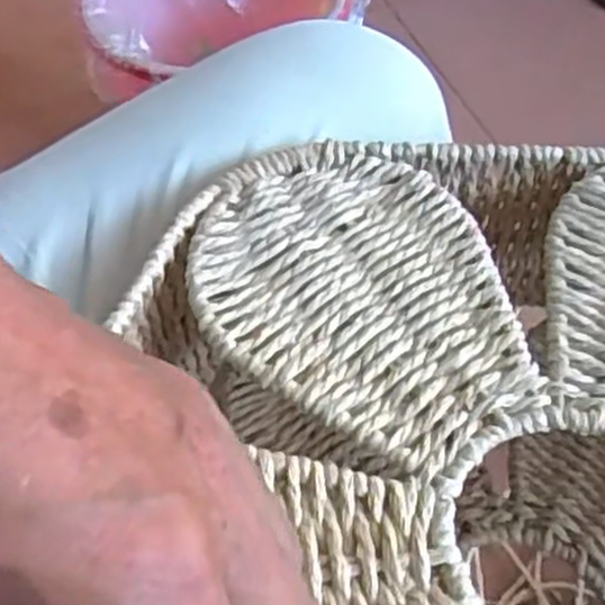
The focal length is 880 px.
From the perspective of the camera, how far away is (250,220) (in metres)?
0.342

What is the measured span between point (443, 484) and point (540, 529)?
0.124 meters

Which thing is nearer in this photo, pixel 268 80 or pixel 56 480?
pixel 56 480

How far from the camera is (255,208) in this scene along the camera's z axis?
0.345m

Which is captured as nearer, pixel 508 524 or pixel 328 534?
pixel 328 534

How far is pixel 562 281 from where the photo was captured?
0.324m

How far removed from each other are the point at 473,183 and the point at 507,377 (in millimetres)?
111

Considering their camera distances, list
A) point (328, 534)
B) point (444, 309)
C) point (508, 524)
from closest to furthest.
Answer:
point (328, 534)
point (444, 309)
point (508, 524)

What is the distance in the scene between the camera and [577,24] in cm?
119.0

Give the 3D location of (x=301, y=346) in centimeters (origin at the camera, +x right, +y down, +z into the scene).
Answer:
(0.0, 1.5, 30.8)

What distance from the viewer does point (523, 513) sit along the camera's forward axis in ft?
1.261

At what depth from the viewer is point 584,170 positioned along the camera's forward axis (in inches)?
14.52

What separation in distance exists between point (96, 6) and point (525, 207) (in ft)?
1.761

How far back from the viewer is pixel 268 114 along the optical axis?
0.387 m

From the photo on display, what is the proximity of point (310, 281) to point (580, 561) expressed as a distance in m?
0.167

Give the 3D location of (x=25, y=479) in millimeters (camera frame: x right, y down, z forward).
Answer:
(-52, 33, 173)

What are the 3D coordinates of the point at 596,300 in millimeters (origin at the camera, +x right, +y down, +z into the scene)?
(108, -1, 322)

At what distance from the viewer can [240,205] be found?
1.133 feet

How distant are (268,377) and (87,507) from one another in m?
0.132

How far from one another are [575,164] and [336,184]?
104 millimetres

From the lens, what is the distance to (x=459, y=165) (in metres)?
0.371

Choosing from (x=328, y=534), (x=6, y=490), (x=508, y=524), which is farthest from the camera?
(x=508, y=524)

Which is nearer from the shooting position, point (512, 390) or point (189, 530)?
point (189, 530)
